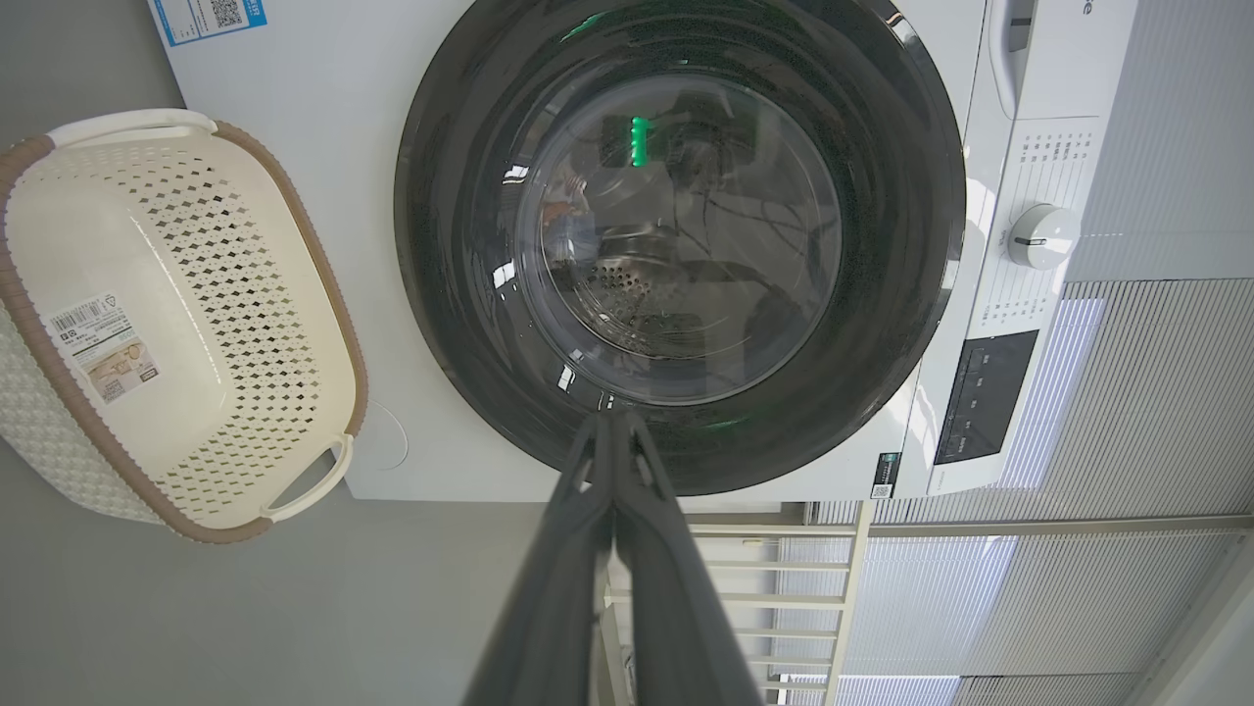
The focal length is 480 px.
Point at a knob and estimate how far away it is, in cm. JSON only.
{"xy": [1043, 234], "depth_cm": 36.7}
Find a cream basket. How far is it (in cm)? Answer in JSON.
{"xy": [177, 325], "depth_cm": 42.9}
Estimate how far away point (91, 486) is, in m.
0.29
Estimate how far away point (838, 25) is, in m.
0.32
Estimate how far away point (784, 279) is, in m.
0.44
